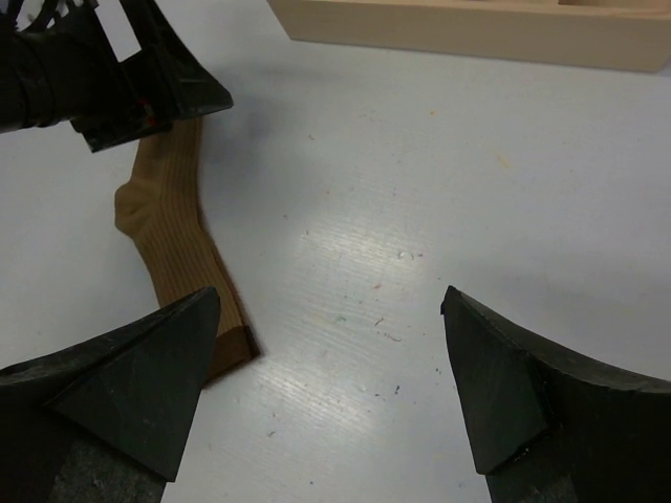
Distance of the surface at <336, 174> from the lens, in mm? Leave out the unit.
357
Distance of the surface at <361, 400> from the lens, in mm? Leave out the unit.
312
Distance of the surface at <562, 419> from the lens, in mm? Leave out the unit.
69
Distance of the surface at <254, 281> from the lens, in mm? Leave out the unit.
361
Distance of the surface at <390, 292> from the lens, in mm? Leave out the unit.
323
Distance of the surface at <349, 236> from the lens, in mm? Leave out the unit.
342
